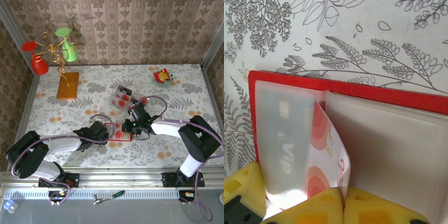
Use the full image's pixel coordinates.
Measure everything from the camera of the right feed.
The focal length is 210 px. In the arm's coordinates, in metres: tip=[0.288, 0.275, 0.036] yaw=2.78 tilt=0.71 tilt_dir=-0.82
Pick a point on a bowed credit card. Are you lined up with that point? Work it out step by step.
Bowed credit card: at (326, 145)
Spot straight below the gripper: (365, 182)
Error right in the image ≈ -0.020 m
Error up in the image ≈ 0.018 m
Image right, in the arm's axes = (cos(yaw), sin(yaw)) = (cos(2.78), sin(2.78)) = (-0.935, 0.354)
Image up, in the arm's axes = (-sin(yaw), cos(yaw)) = (-0.354, -0.935)
Move = error right × image right + error up × image up = -0.020 × (-0.935, 0.354) + 0.018 × (-0.354, -0.935) = (0.012, -0.024) m
Goal = tip + move = (0.288, 0.275) + (0.012, -0.024) = (0.300, 0.251) m
Length of the move = √(0.012² + (-0.024)²) = 0.027 m
Lined up (within 0.02 m)? 0.027 ≥ 0.02, so no
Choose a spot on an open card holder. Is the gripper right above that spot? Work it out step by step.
Open card holder: at (408, 101)
Spot straight below the gripper: (365, 182)
Error right in the image ≈ 0.021 m
Error up in the image ≈ 0.042 m
Image right, in the arm's axes = (cos(yaw), sin(yaw)) = (cos(2.78), sin(2.78)) = (-0.935, 0.354)
Image up, in the arm's axes = (-sin(yaw), cos(yaw)) = (-0.354, -0.935)
Move = error right × image right + error up × image up = 0.021 × (-0.935, 0.354) + 0.042 × (-0.354, -0.935) = (-0.035, -0.032) m
Goal = tip + move = (0.288, 0.275) + (-0.035, -0.032) = (0.253, 0.243) m
Length of the move = √((-0.035)² + (-0.032)²) = 0.047 m
Lined up (within 0.02 m)? 0.047 ≥ 0.02, so no
